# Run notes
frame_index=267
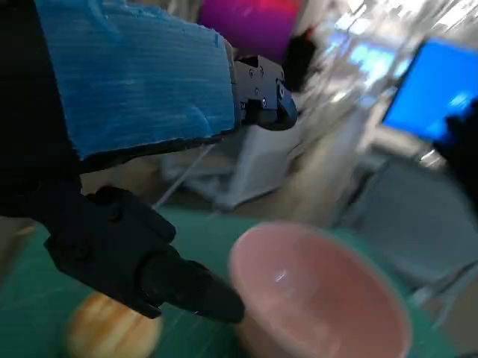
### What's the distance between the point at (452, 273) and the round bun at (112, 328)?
~49.6 inches

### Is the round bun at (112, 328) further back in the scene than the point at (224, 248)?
no

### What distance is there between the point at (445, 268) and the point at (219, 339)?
~43.8 inches

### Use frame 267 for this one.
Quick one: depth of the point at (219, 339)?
~12.5 inches

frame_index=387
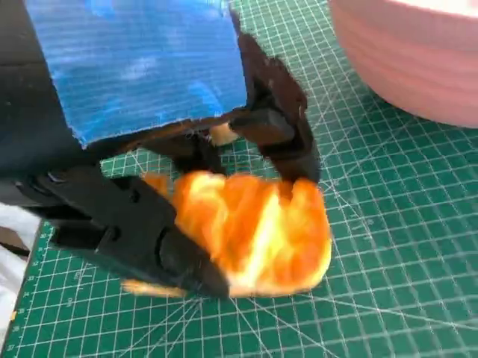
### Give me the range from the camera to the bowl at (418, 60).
~4.9 inches

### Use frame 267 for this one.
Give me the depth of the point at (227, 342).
~12.5 inches

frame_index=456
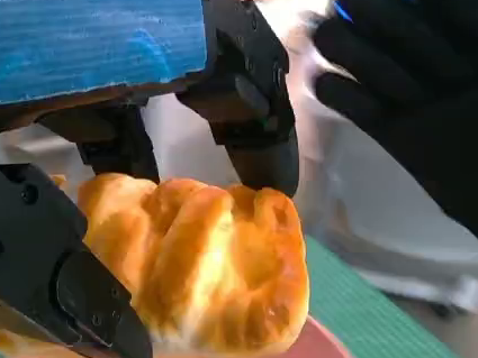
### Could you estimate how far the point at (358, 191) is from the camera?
~42.5 inches

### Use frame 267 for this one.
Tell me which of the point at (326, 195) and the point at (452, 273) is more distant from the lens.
the point at (326, 195)

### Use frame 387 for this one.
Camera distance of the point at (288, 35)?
~10.9 inches

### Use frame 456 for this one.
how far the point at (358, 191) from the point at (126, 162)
~38.7 inches

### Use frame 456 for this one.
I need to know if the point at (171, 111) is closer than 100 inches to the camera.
yes

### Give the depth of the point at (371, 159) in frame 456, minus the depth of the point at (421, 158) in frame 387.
33.0 inches

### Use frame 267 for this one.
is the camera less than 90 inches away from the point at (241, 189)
yes

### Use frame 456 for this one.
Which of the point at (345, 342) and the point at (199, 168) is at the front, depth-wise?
the point at (345, 342)

